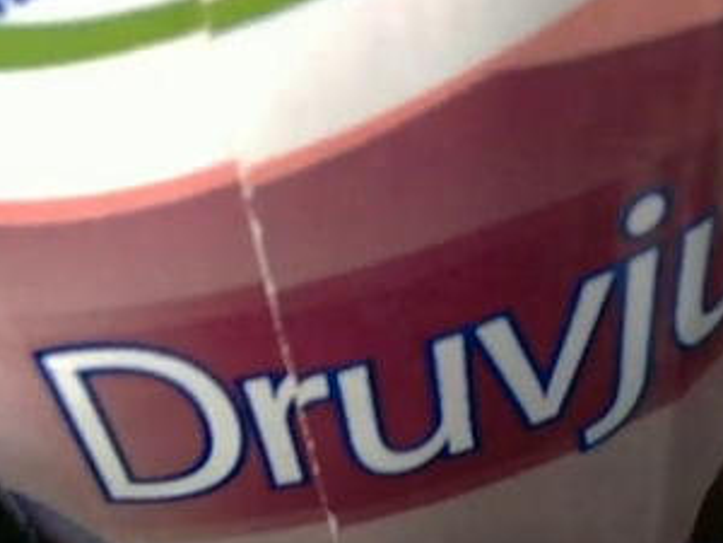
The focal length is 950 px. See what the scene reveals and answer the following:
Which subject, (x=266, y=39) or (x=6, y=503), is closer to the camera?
(x=266, y=39)

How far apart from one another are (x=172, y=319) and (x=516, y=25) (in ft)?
0.08

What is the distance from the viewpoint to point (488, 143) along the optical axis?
48 mm

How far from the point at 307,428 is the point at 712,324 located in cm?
2.7

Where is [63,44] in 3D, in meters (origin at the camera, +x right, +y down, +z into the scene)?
(-0.014, -0.011, 0.048)

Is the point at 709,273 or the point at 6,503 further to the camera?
the point at 6,503

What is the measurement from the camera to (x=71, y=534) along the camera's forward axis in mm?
73

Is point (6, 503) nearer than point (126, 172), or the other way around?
point (126, 172)

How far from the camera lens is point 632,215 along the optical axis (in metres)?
0.05

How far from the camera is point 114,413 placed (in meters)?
0.06

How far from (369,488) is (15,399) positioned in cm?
2.3

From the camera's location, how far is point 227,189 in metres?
0.05

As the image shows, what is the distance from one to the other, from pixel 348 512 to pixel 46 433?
2.1cm

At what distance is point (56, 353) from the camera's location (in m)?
0.06

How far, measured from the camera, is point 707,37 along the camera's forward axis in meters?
0.05

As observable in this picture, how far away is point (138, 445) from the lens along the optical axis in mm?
63

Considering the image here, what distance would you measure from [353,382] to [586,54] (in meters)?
0.02

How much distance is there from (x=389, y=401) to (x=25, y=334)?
0.02 meters

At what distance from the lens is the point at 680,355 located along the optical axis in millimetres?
59

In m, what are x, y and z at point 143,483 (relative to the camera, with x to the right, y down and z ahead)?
(-0.014, 0.014, 0.065)

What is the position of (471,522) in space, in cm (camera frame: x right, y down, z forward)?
(0.7, 1.7, 6.3)
